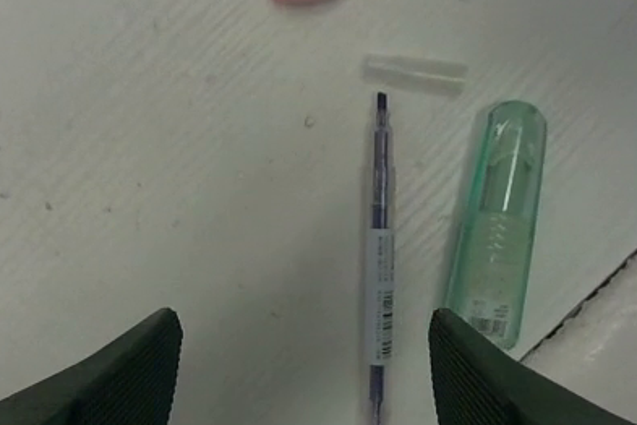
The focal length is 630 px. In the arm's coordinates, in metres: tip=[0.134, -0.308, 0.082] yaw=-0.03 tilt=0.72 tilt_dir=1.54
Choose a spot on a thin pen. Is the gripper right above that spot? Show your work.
Thin pen: pixel (378, 287)
Spot straight below the gripper: (305, 290)
Offset right in the image: about 0.026 m
Offset up in the image: about 0.001 m
Image right, in the arm's axes = (cos(yaw), sin(yaw)) = (cos(-0.03), sin(-0.03)) = (1.000, -0.030)
Image up, in the arm's axes = (-sin(yaw), cos(yaw)) = (0.030, 1.000)
Move = offset right * image right + offset up * image up = 0.026 * (1.000, -0.030) + 0.001 * (0.030, 1.000) = (0.026, 0.000) m
New position = tip + move = (0.134, -0.308) + (0.026, 0.000) = (0.160, -0.308) m
Length of the move = sqrt(0.026^2 + 0.000^2) = 0.026 m
Lined up (within 0.02 m)? 0.026 >= 0.02, so no
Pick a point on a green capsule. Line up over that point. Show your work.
Green capsule: pixel (496, 223)
Spot straight below the gripper: (305, 290)
Offset right in the image: about 0.064 m
Offset up in the image: about 0.025 m
Image right, in the arm's axes = (cos(yaw), sin(yaw)) = (cos(-0.03), sin(-0.03)) = (1.000, -0.030)
Image up, in the arm's axes = (-sin(yaw), cos(yaw)) = (0.030, 1.000)
Move = offset right * image right + offset up * image up = 0.064 * (1.000, -0.030) + 0.025 * (0.030, 1.000) = (0.065, 0.023) m
New position = tip + move = (0.134, -0.308) + (0.065, 0.023) = (0.199, -0.285) m
Length of the move = sqrt(0.065^2 + 0.023^2) = 0.069 m
Lined up already (within 0.02 m)? 0.069 >= 0.02, so no
